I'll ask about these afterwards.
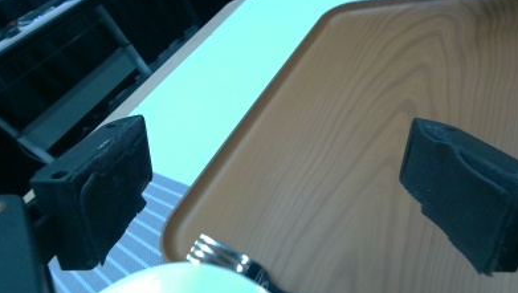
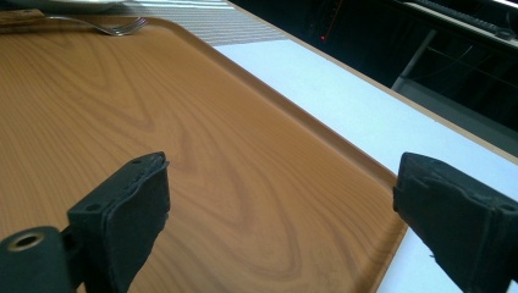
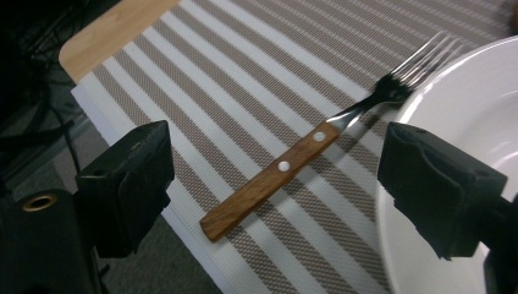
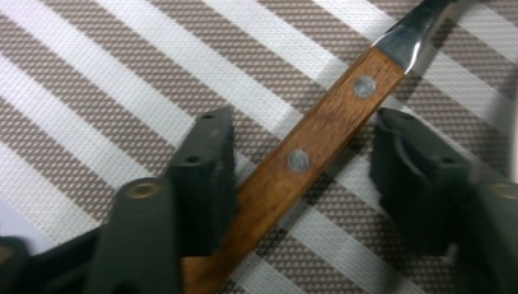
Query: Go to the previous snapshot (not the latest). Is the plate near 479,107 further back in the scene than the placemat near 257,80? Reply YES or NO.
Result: NO
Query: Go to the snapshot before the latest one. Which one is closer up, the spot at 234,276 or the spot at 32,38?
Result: The spot at 234,276
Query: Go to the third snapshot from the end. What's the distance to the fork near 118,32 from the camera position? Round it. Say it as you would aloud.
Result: Twelve inches
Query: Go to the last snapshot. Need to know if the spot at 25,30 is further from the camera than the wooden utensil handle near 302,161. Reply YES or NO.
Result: YES
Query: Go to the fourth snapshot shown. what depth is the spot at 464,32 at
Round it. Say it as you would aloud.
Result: Four inches
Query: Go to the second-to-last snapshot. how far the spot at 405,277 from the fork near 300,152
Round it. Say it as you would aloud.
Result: Three inches
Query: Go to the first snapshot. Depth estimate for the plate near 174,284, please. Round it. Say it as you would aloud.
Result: Seven inches
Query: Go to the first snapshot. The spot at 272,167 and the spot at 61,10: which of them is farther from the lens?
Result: The spot at 61,10
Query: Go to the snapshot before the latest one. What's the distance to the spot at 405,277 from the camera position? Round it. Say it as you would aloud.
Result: Four inches
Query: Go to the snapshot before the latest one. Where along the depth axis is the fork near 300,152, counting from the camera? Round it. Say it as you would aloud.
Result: Six inches
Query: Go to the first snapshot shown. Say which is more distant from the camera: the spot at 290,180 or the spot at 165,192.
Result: The spot at 165,192
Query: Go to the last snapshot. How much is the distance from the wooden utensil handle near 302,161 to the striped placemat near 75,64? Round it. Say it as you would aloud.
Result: Three inches
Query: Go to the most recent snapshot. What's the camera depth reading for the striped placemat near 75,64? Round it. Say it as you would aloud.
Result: Five inches
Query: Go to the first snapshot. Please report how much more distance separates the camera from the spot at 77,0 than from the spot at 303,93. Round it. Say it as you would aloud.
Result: Thirty-six inches
